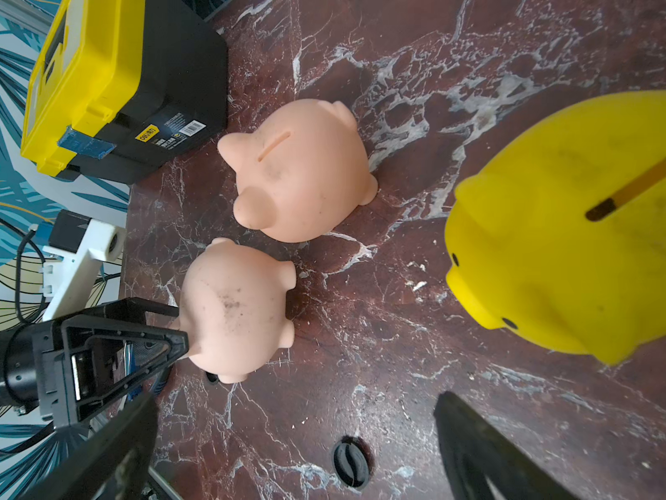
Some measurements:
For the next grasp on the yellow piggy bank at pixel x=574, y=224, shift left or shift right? The yellow piggy bank at pixel x=574, y=224 lies to the gripper's right.
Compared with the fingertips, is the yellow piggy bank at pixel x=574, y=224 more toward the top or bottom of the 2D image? The yellow piggy bank at pixel x=574, y=224 is closer to the top edge than the fingertips.
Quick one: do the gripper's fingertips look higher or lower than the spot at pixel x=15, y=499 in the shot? The gripper's fingertips are higher in the shot.
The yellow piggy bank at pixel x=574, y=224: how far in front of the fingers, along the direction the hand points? The forward offset of the yellow piggy bank at pixel x=574, y=224 from the gripper's fingertips along the tool axis is 1.5 inches.
